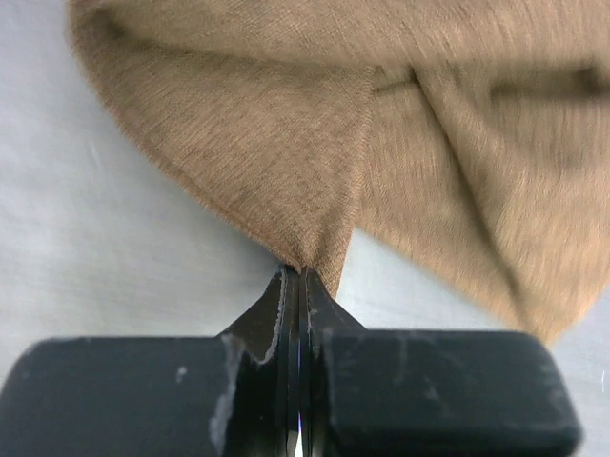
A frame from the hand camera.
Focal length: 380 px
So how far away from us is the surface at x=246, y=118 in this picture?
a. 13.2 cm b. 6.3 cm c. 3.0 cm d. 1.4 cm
a
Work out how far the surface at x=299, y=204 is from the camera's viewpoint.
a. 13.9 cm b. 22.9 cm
a
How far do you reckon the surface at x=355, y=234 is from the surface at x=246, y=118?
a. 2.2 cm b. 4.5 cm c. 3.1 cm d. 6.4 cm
d
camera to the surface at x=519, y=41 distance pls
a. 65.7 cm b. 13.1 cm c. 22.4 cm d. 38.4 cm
b
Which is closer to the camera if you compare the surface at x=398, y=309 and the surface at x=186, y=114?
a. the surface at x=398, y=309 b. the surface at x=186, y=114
b
